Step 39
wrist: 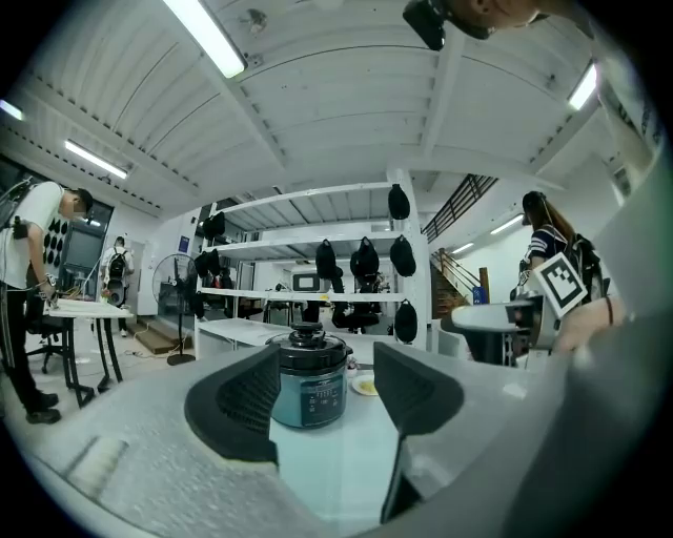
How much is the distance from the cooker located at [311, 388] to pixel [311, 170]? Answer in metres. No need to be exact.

2.38 m.

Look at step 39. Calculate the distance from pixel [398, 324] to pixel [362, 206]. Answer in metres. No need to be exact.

1.12 m.

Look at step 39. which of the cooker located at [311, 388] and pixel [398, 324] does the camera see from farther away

Pixel [398, 324].

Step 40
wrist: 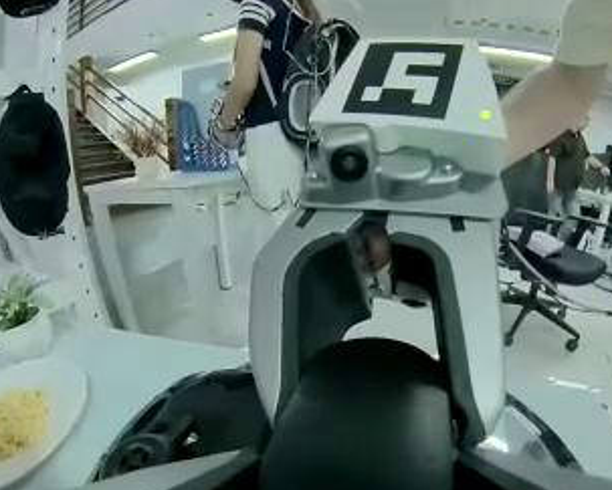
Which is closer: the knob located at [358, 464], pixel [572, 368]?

The knob located at [358, 464].

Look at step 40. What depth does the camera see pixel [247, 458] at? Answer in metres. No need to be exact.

0.09 m.

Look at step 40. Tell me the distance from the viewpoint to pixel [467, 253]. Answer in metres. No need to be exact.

0.12 m.

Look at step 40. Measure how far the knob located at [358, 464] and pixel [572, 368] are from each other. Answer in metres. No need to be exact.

1.64 m.

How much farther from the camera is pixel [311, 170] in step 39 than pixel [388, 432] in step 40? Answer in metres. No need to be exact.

1.94 m.

